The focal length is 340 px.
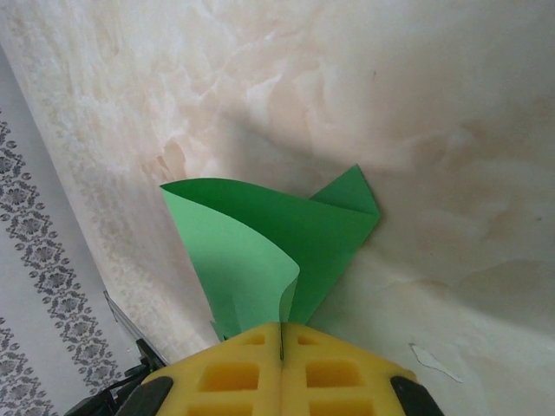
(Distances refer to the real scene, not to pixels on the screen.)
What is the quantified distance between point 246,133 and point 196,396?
0.099m

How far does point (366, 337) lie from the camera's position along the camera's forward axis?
0.127 m

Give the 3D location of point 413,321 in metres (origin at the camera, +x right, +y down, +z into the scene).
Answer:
(0.042, 0.034, 0.106)

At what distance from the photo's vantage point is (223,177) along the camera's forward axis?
6.36 inches

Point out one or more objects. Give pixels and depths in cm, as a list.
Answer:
- marbled worktop (416, 130): 8.3 cm

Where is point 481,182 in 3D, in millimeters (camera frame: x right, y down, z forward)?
(46, -7, 76)

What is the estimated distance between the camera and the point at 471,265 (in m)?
0.085

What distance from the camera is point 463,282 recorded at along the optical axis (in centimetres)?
8.8

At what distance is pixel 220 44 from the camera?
0.127 m

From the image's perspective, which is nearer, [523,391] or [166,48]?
[523,391]

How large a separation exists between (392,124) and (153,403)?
8.0 centimetres

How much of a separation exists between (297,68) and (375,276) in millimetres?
70

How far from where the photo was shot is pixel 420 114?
80 millimetres

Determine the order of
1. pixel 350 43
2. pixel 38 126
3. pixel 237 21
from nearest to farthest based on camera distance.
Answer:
pixel 350 43
pixel 237 21
pixel 38 126

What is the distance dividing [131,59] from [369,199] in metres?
0.163

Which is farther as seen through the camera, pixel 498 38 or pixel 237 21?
pixel 237 21

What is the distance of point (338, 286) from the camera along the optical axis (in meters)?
0.127

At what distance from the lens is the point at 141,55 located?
0.584 ft
